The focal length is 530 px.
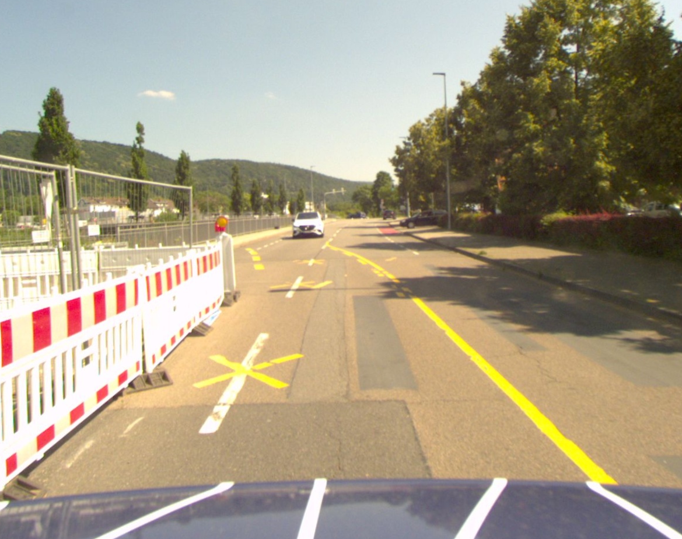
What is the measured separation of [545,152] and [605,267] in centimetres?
853

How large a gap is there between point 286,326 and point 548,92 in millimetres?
16614

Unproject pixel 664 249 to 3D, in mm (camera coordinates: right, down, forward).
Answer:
(7340, -505, 12425)

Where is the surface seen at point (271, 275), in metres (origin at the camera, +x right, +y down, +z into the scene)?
(-1.89, 0.13, 14.21)

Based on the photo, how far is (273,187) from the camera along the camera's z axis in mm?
59850

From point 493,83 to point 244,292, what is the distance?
16.7 metres

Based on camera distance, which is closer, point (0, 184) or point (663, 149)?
point (0, 184)

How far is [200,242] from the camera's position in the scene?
2813 centimetres

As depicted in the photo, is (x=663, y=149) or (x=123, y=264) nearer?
(x=123, y=264)

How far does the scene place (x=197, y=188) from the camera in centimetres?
3194

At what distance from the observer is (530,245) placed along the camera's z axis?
19.5 m

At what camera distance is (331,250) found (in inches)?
870

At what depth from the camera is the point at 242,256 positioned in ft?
69.1

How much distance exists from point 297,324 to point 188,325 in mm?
1837

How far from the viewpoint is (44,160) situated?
1763 cm

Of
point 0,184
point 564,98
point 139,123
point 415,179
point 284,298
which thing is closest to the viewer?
point 0,184

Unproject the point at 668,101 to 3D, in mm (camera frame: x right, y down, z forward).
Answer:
(7012, -3617, 11385)

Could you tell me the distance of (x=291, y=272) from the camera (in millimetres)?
14971

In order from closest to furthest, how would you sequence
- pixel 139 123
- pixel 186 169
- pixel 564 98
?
pixel 564 98, pixel 139 123, pixel 186 169

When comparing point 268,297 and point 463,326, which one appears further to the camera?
point 268,297

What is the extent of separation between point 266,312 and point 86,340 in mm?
5089

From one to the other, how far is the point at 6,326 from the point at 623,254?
555 inches

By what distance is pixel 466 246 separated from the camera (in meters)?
21.1
